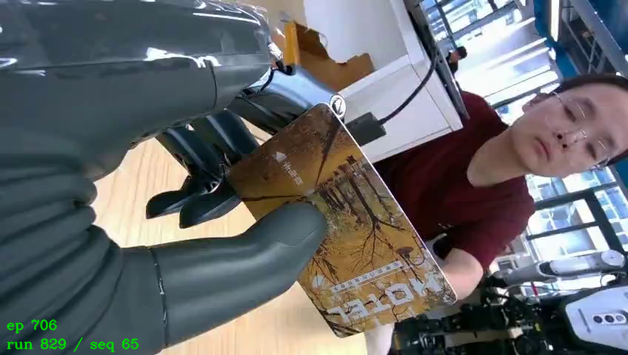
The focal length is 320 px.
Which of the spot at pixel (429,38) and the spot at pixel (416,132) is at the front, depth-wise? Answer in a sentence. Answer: The spot at pixel (429,38) and the spot at pixel (416,132) differ in depth, and the closer of them is the spot at pixel (429,38).
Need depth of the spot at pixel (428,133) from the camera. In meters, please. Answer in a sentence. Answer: Relative to the camera, the spot at pixel (428,133) sits at a depth of 0.53m.
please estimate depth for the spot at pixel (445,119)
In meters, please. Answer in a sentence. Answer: Looking through the camera, the spot at pixel (445,119) is about 0.49m away.
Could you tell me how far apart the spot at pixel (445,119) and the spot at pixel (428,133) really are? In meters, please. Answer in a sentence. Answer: The 3D distance between the spot at pixel (445,119) and the spot at pixel (428,133) comes to 0.04m.
